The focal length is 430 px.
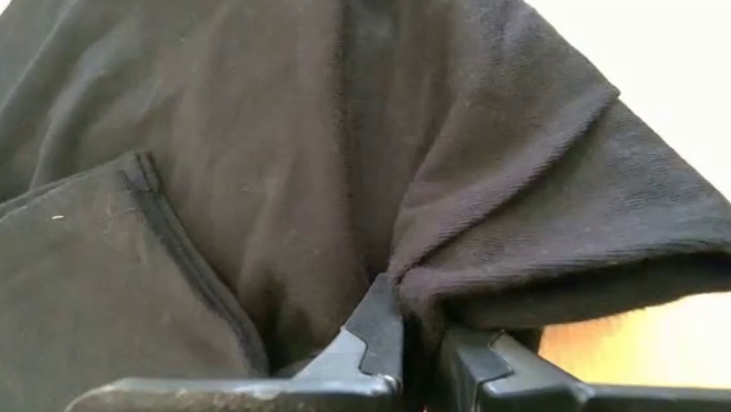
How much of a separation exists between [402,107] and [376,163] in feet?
0.07

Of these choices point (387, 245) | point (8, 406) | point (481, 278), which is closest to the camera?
point (481, 278)

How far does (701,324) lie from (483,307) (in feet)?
0.16

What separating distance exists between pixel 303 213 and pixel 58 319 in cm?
11.5

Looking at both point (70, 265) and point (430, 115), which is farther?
point (70, 265)

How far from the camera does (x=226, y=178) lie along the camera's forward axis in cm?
15.6

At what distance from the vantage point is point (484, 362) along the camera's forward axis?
0.06 m

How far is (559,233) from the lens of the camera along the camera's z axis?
0.09 metres

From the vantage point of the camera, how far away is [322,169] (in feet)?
0.45

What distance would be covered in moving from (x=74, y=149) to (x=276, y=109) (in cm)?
10.6

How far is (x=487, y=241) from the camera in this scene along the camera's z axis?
9.7 cm

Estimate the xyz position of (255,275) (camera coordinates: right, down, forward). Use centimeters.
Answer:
(-3.7, 2.3, 14.0)

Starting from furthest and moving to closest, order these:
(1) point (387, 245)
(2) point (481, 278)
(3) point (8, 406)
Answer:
(3) point (8, 406) → (1) point (387, 245) → (2) point (481, 278)

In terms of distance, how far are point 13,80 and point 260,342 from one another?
213 mm

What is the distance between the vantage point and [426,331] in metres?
0.08

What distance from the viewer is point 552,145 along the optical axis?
0.348ft

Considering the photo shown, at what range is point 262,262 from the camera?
14.0 centimetres

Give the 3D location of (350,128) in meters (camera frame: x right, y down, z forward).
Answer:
(-0.005, -0.025, 0.139)

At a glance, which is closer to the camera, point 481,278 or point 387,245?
point 481,278

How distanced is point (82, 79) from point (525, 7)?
193 mm

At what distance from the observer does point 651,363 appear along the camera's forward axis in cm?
9.4

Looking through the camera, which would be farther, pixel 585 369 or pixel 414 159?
pixel 414 159

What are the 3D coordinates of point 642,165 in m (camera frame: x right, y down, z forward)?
(0.062, -0.009, 0.097)
